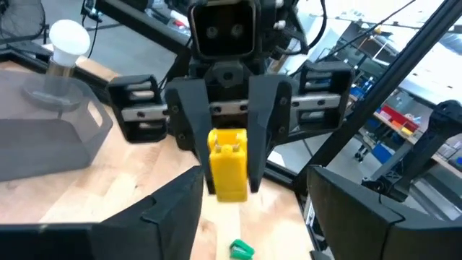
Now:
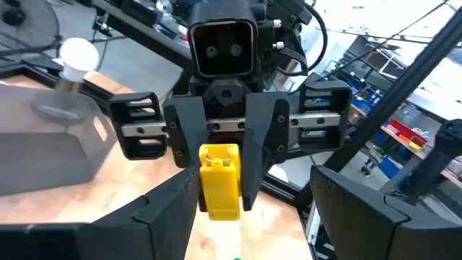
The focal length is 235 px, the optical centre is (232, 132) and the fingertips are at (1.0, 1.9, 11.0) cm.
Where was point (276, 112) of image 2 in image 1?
[278, 94]
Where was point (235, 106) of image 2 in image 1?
[236, 88]
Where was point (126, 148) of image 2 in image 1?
[127, 132]
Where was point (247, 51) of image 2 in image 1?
[248, 31]
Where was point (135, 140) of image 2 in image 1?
[136, 124]
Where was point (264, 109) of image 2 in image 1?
[267, 92]
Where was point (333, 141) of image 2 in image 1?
[332, 122]
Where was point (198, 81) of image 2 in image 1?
[199, 63]
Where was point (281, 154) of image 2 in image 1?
[281, 135]
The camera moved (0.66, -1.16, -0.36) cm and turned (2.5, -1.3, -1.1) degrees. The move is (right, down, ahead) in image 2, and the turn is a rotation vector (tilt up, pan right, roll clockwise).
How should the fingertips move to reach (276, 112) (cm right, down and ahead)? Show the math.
In image 1: (278, 94)
Lens distortion: small
With the camera's turn undone = (278, 94) rotated by (-2.5, 1.3, 1.1) degrees = (284, 105)
Disparity in x = 284 - 276 = 8 px, too small to triangulate
Depth ≈ 16.0 cm
Right of the camera = (x - centre x) * depth / focal length = (276 - 232) * 16.0 / 235 = 3.0 cm
Down from the camera = (y - centre y) * depth / focal length = (112 - 132) * 16.0 / 235 = -1.4 cm
Offset = (right, down, depth) - fingertips = (3.0, -1.4, 16.0) - (1.0, 1.9, 11.0) = (2.0, -3.3, 5.0) cm
Between the fingers? no
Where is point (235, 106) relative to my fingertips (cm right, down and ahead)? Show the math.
In image 1: (236, 88)
Lens distortion: small
With the camera's turn undone = (236, 88) rotated by (-2.5, 1.3, 1.1) degrees = (242, 99)
Disparity in x = 242 - 235 = 7 px, too small to triangulate
Depth ≈ 18.2 cm
Right of the camera = (x - centre x) * depth / focal length = (235 - 232) * 18.2 / 235 = 0.2 cm
Down from the camera = (y - centre y) * depth / focal length = (106 - 132) * 18.2 / 235 = -2.0 cm
Offset = (right, down, depth) - fingertips = (0.2, -2.0, 18.2) - (1.0, 1.9, 11.0) = (-0.8, -3.9, 7.2) cm
Between the fingers? no
